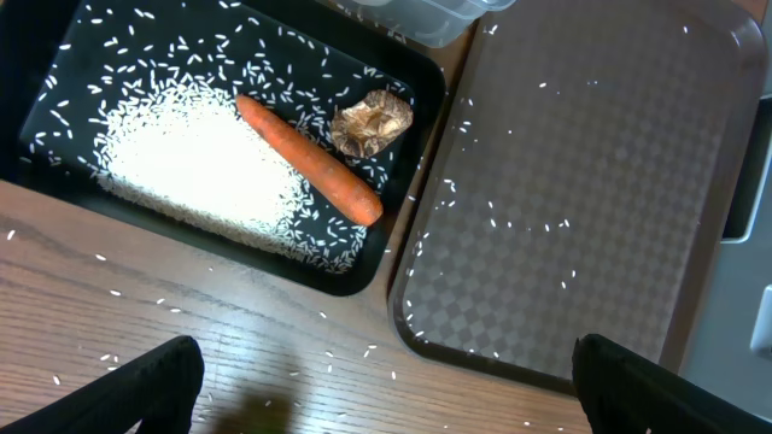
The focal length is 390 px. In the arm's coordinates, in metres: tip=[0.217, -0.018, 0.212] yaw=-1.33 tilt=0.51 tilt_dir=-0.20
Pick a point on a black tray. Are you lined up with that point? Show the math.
Black tray: pixel (44, 24)
Where the gripper would land: (321, 260)
Error right in the picture ≈ -0.184 m
Error up in the picture ≈ 0.160 m
Picture right, in the arm's axes = (cos(yaw), sin(yaw)) = (cos(-1.33), sin(-1.33)) = (0.238, -0.971)
Picture up, in the arm's axes = (-sin(yaw), cos(yaw)) = (0.971, 0.238)
Move = error right × picture right + error up × picture up = -0.184 × (0.238, -0.971) + 0.160 × (0.971, 0.238) = (0.112, 0.217) m
Target = tip + move = (0.217, -0.018) + (0.112, 0.217) = (0.329, 0.199) m
Length of the move = √(0.112² + 0.217²) = 0.244 m
Lined up (within 0.02 m)? 0.244 ≥ 0.02, so no
